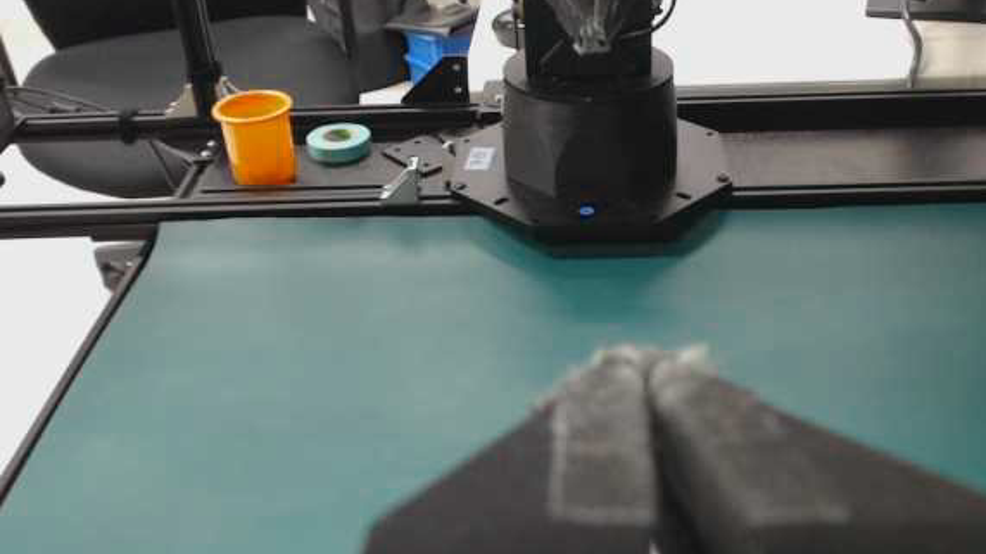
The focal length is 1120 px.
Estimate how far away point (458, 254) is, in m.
0.75
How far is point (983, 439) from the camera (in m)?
0.58
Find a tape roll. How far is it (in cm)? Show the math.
Position in the image: (341, 142)
Edges: (306, 144), (370, 144)
Apparent size = 370 − 306 = 64 px
True size ≈ 4.9 cm
Depth = focal length × true size / apparent size = 1120 × 4.9 / 64 = 85.8 cm
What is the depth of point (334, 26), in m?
2.11
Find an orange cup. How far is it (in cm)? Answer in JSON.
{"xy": [261, 138], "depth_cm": 82.3}
